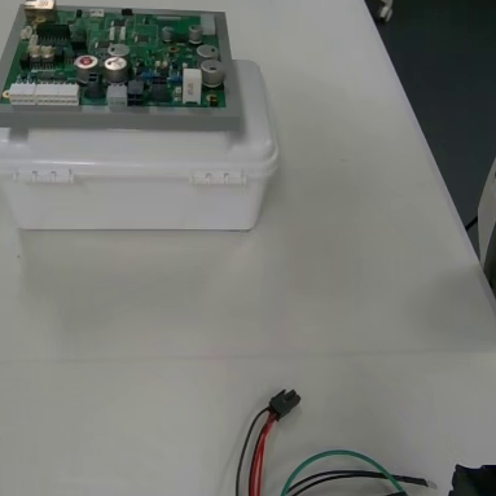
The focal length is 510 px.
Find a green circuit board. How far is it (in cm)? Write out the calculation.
Pixel: (55, 45)
Opposite edges: (13, 55), (217, 59)
Size in pixels = sqrt((217 - 13)**2 + (59 - 55)**2) = 204 px
Real size ~ 17.4 cm
Depth = focal length * real size / size in pixels = 510 * 17.4 / 204 = 43.5 cm
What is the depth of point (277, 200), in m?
0.553
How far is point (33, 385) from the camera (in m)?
0.404
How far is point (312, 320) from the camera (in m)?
0.463
